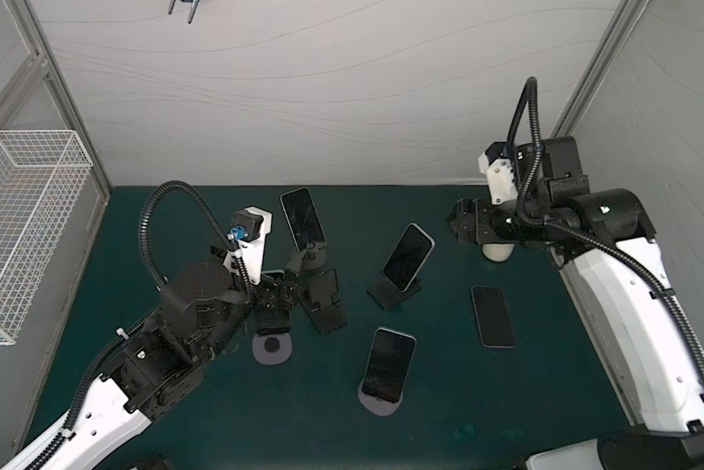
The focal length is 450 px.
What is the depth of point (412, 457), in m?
0.818
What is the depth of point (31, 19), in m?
0.893
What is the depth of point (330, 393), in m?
0.889
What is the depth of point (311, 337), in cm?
96.0
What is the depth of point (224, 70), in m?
1.003
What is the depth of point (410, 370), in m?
0.784
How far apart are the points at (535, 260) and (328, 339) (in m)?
0.550
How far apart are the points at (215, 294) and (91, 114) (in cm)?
82.0
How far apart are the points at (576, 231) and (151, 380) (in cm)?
46.6
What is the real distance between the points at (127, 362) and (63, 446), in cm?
9.3
